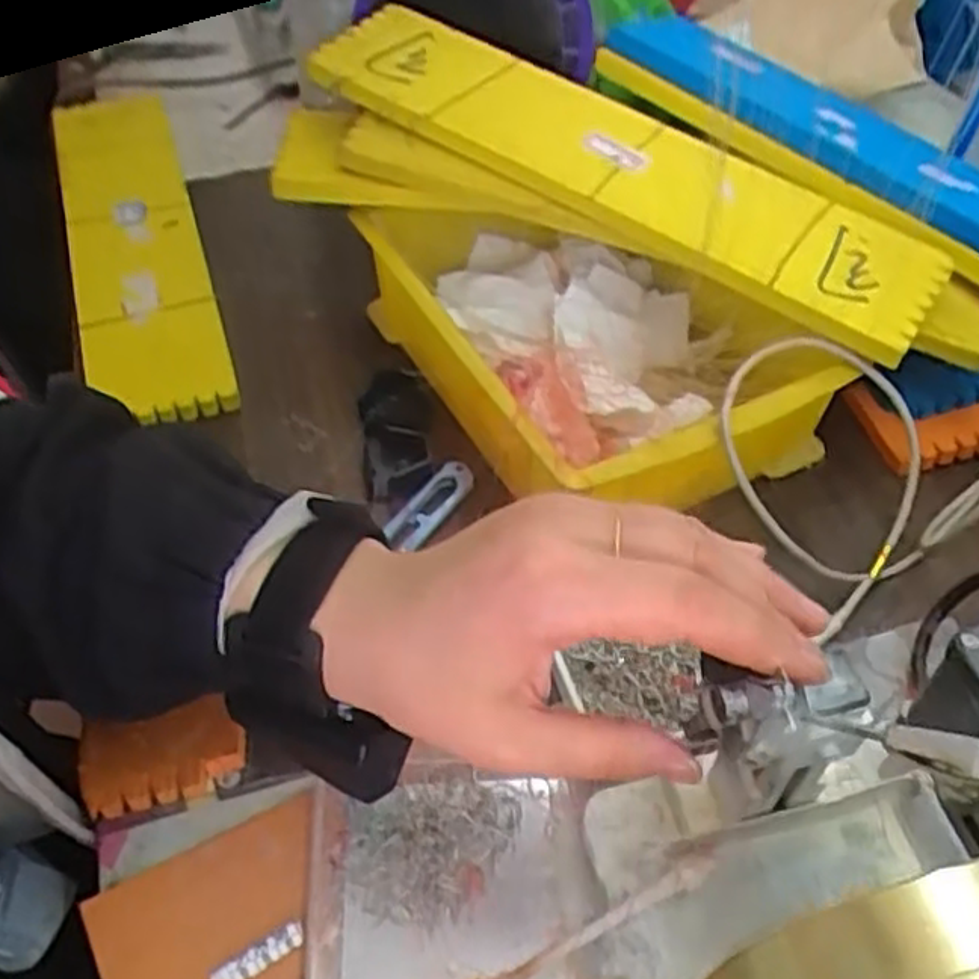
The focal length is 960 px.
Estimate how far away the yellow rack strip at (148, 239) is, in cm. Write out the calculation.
Opposite edges: (101, 101), (169, 420)
Actual size ≈ 20.8 cm
Size in the image = sqrt((169 - 101)^2 + (420 - 101)^2) = 326 px
Depth = focal length * actual size / size in the image = 960 * 20.8 / 326 = 61.3 cm
